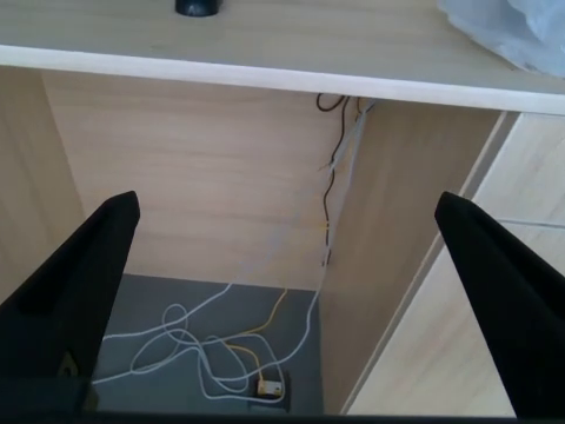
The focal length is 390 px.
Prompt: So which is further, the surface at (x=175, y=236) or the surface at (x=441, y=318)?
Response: the surface at (x=175, y=236)

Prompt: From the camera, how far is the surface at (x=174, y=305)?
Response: about 1238 millimeters

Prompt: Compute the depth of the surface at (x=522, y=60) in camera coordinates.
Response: about 386 millimeters

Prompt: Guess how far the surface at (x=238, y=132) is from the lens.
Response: about 923 millimeters

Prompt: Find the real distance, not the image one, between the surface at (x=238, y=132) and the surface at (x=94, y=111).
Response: about 339 millimeters

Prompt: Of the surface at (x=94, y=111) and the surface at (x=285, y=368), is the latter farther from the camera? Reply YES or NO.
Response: YES

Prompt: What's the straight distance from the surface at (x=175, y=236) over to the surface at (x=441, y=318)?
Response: about 805 millimeters

